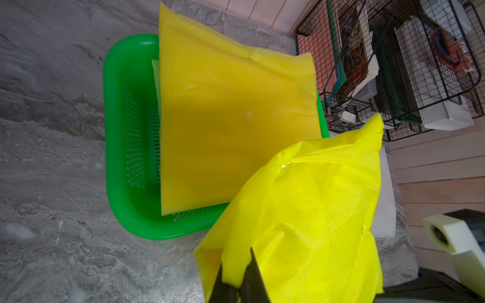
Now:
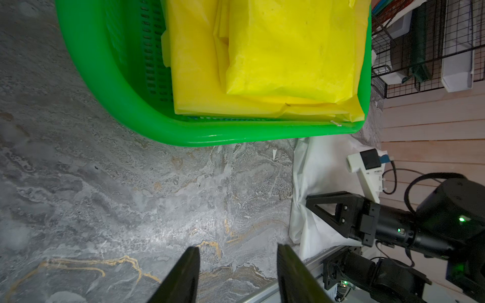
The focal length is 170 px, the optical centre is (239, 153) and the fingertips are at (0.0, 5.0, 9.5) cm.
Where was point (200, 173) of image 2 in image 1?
[195, 244]
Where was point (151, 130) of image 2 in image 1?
[146, 234]
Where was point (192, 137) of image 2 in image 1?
[170, 233]
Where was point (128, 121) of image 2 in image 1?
[132, 229]
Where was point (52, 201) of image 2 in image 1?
[99, 273]
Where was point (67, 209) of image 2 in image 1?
[106, 279]
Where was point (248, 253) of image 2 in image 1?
out of view
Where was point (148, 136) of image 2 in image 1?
[143, 236]
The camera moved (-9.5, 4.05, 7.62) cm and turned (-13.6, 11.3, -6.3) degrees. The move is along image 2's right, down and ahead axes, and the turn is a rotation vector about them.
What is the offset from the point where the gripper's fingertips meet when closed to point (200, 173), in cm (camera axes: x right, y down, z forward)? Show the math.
In image 1: (195, 244)
Lens distortion: small
Without the rotation = (195, 244) rotated by (13.6, -11.3, 6.3) degrees = (155, 195)
Parallax in x = 155 − 200 = -45 px
Pixels from centre = 155 − 239 = -84 px
Depth = (focal length × move right − pixels from centre × move ahead) ÷ parallax = (170 × (-9.5) − (-84) × 7.62) ÷ (-45) = (-1615 − (-640.08)) ÷ (-45) = -974.92 ÷ (-45) = 21.7 cm
Right of the camera = (x − centre x) × depth ÷ focal length = (200 − 239) × 21.7 ÷ 170 = -5.0 cm
Down from the camera = (y − centre y) × depth ÷ focal length = (173 − 153) × 21.7 ÷ 170 = 2.6 cm
From the fingertips = (right, down, depth) − fingertips = (-5.0, 2.6, 21.7) − (0.0, 5.0, 9.5) = (-5.0, -2.4, 12.2) cm
Between the fingers? no
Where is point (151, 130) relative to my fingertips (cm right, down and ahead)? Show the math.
In image 1: (146, 234)
Lens distortion: small, but non-square pixels can throw off triangulation
Depth by eye ≈ 10.3 cm
Right of the camera = (x − centre x) × depth ÷ focal length = (151 − 239) × 10.3 ÷ 170 = -5.3 cm
Down from the camera = (y − centre y) × depth ÷ focal length = (130 − 153) × 10.3 ÷ 170 = -1.4 cm
From the fingertips = (right, down, depth) − fingertips = (-5.3, -1.4, 10.3) − (0.0, 5.0, 9.5) = (-5.3, -6.4, 0.8) cm
Between the fingers? no
